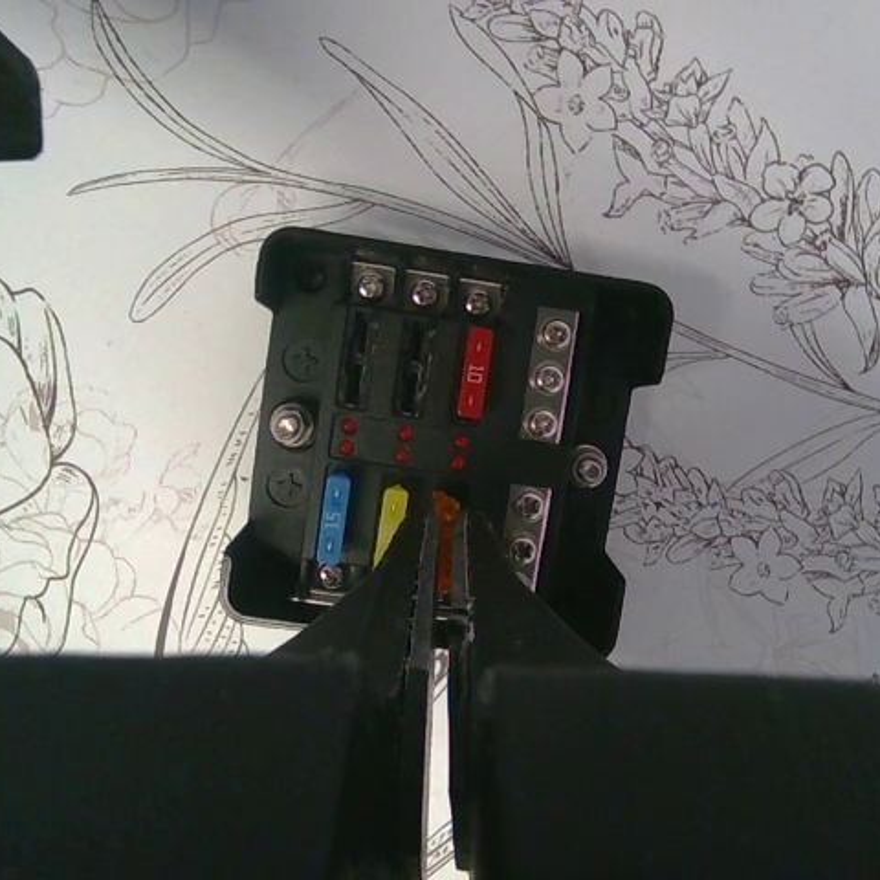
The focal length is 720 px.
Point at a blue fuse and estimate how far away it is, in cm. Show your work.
Position in the image: (334, 505)
Edges: (328, 562), (338, 473)
Size in pixels = sqrt((338 - 328)^2 + (562 - 473)^2) = 90 px
Actual size: about 2.0 cm
Distance from the camera = focal length * actual size / size in pixels = 720 * 2.0 / 90 = 16.0 cm
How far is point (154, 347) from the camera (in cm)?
18.2
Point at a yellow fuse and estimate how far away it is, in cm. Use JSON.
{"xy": [396, 495], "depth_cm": 15.7}
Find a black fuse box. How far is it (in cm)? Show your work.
Position in the image: (440, 380)
Edges: (261, 422), (618, 460)
Size in pixels = sqrt((618 - 261)^2 + (460 - 422)^2) = 359 px
Actual size: about 8.6 cm
Distance from the camera = focal length * actual size / size in pixels = 720 * 8.6 / 359 = 17.2 cm
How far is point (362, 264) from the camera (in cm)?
15.9
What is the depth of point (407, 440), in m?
0.162
